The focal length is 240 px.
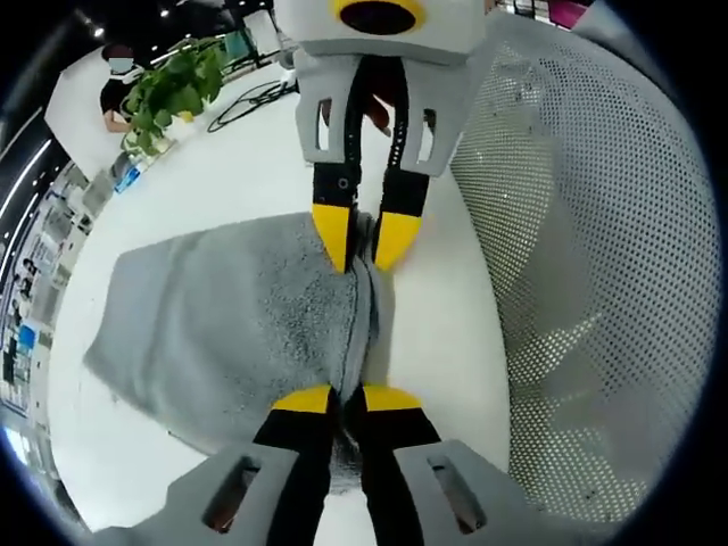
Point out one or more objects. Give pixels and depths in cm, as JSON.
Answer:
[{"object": "white table", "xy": [256, 159], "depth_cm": 27.2}, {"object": "grey towel", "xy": [228, 317], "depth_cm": 14.6}]

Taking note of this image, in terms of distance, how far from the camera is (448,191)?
18.1cm

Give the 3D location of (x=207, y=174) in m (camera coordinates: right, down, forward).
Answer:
(-0.228, -0.156, 0.296)

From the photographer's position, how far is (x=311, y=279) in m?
0.151

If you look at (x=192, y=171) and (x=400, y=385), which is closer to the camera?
(x=400, y=385)

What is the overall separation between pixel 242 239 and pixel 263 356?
3.76 inches

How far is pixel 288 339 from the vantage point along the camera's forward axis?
0.437 ft

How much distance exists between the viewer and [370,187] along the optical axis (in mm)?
199

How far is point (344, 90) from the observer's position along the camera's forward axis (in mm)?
90

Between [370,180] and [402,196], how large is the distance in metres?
0.095

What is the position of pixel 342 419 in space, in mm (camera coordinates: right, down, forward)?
(-6, 69, 102)

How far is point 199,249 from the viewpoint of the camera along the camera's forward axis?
18.2cm

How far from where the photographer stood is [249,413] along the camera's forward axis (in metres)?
0.111

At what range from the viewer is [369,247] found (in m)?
0.159

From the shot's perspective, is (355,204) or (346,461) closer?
(346,461)

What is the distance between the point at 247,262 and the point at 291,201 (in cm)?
7.6

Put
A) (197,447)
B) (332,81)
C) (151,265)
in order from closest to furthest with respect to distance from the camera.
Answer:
(332,81) < (197,447) < (151,265)

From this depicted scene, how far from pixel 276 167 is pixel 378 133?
12.4 centimetres
